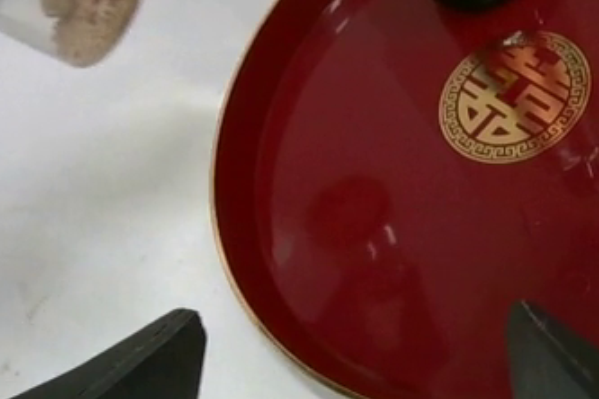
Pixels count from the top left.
remaining stroke from the fingertips to the gold emblem at (515, 97) (centimetres) ... 16.7
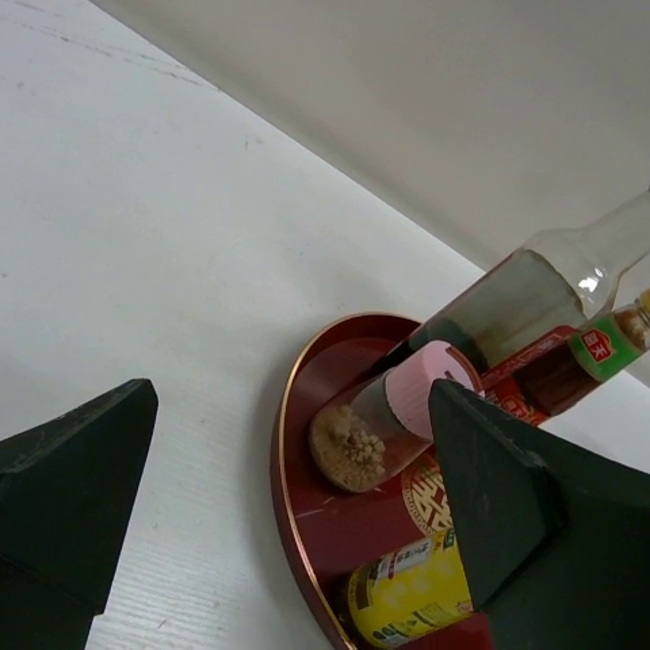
remaining stroke from the fingertips to the tray at (343, 515) (centimetres) ... 4.1
